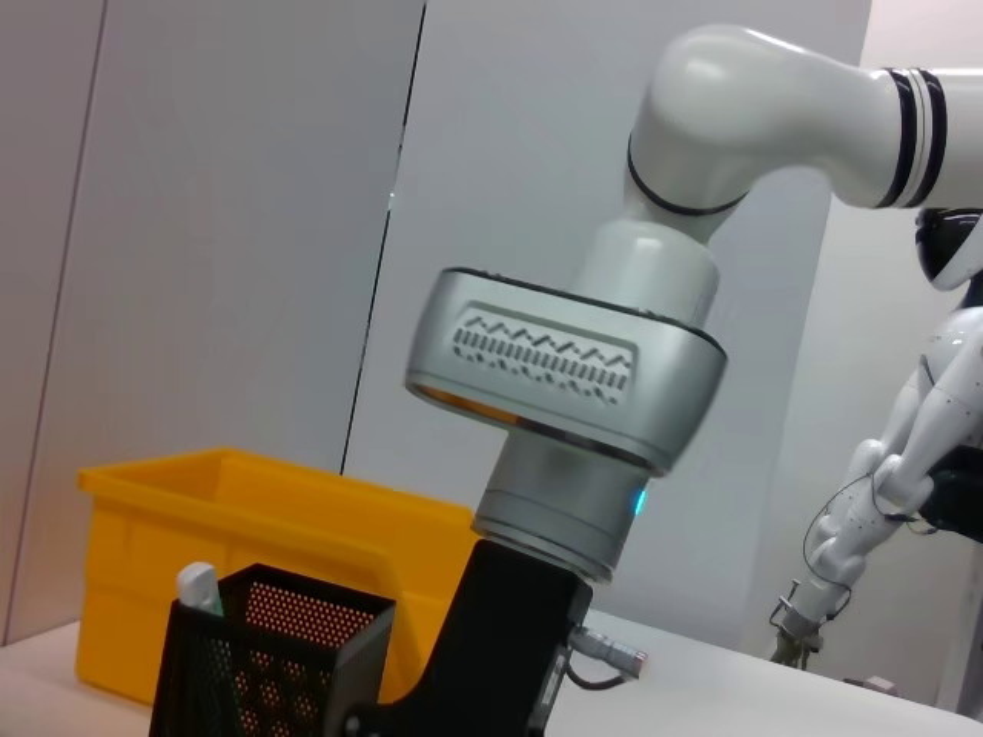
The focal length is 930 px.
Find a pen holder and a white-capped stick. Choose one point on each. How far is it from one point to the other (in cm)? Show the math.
Pen holder: pixel (275, 659), depth ≈ 36.1 cm
White-capped stick: pixel (200, 587), depth ≈ 37.3 cm
Gap across the image ≈ 4.1 cm
Depth gap = 37.3 - 36.1 = 1.2 cm
Straight-line distance = √(gap across the image² + depth gap²) = √(4.1² + 1.2²) = 4.3 cm
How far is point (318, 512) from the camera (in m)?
0.605
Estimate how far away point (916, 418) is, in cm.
202.4
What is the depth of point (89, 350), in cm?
57.2
